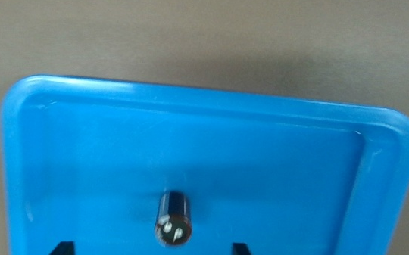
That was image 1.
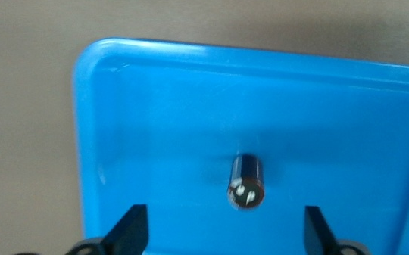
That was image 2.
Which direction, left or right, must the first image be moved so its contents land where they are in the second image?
right
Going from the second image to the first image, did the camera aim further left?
no
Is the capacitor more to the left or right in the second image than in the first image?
right
